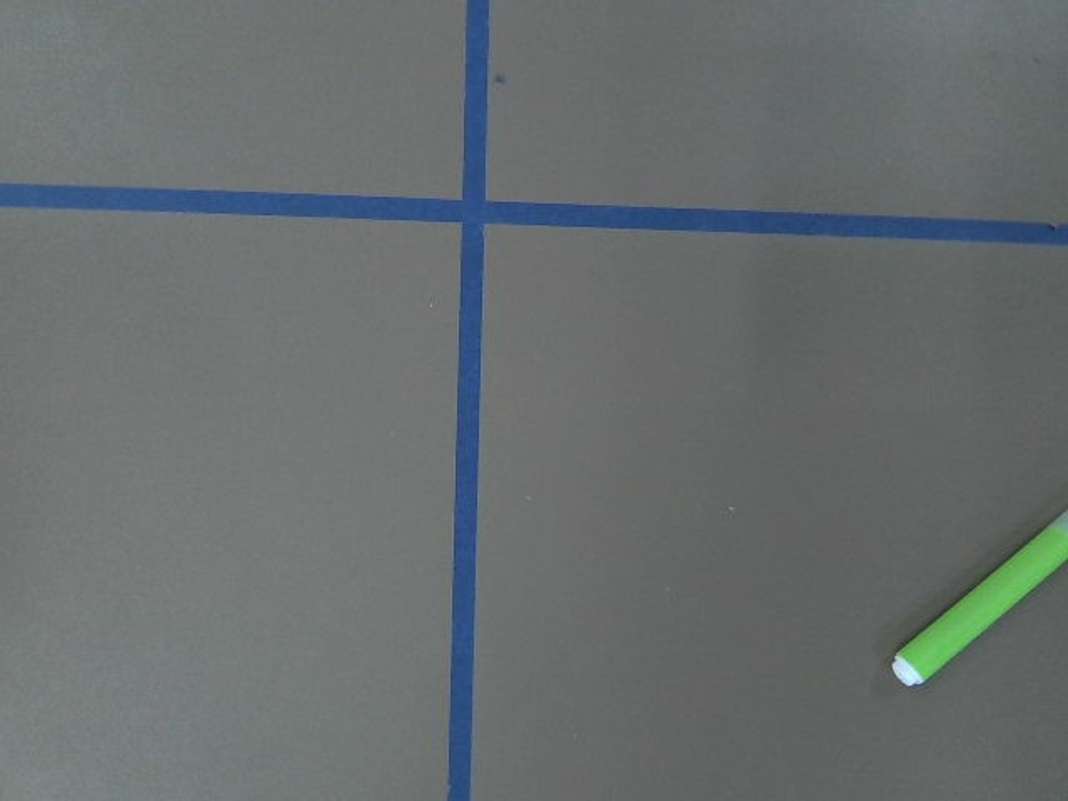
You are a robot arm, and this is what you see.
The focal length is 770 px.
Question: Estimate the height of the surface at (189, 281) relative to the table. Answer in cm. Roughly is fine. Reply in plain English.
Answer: Relative to the table, the height of the surface at (189, 281) is 0 centimetres.

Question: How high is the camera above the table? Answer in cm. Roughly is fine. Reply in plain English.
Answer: The lens's height over the table is 35 centimetres.

